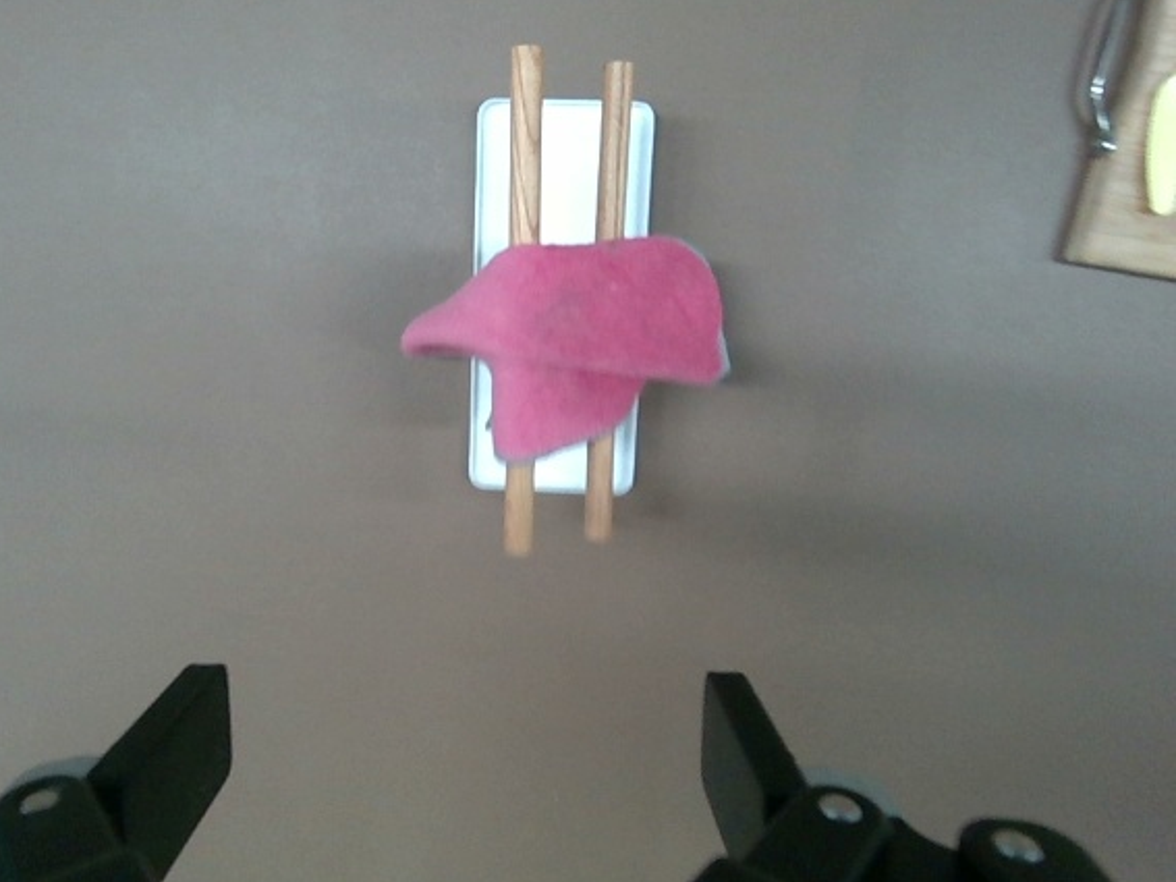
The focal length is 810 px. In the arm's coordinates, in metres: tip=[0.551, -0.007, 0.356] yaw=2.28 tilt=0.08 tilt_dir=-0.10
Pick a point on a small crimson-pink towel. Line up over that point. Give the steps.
Small crimson-pink towel: at (583, 320)
Where the gripper would land: (526, 468)
Gap right in the picture: about 0.028 m
Gap up in the picture: about 0.073 m
Picture right, in the arm's axes = (cos(yaw), sin(yaw)) = (cos(2.28), sin(2.28)) = (-0.651, 0.759)
Picture up, in the arm's axes = (-sin(yaw), cos(yaw)) = (-0.759, -0.651)
Move = gap right * picture right + gap up * picture up = 0.028 * (-0.651, 0.759) + 0.073 * (-0.759, -0.651) = (-0.074, -0.026) m
New position = tip + move = (0.551, -0.007) + (-0.074, -0.026) = (0.477, -0.033) m
Distance to move = sqrt((-0.074)^2 + (-0.026)^2) = 0.078 m
Lined up before the move (within 0.02 m)? 0.078 >= 0.02, so no
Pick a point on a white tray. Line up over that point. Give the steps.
White tray: at (569, 127)
Where the gripper would land: (526, 468)
Gap right in the picture: about 0.024 m
Gap up in the picture: about 0.184 m
Picture right, in the arm's axes = (cos(yaw), sin(yaw)) = (cos(2.28), sin(2.28)) = (-0.651, 0.759)
Picture up, in the arm's axes = (-sin(yaw), cos(yaw)) = (-0.759, -0.651)
Move = gap right * picture right + gap up * picture up = 0.024 * (-0.651, 0.759) + 0.184 * (-0.759, -0.651) = (-0.155, -0.102) m
New position = tip + move = (0.551, -0.007) + (-0.155, -0.102) = (0.396, -0.109) m
Distance to move = sqrt((-0.155)^2 + (-0.102)^2) = 0.186 m
Lined up before the move (within 0.02 m)? 0.186 >= 0.02, so no
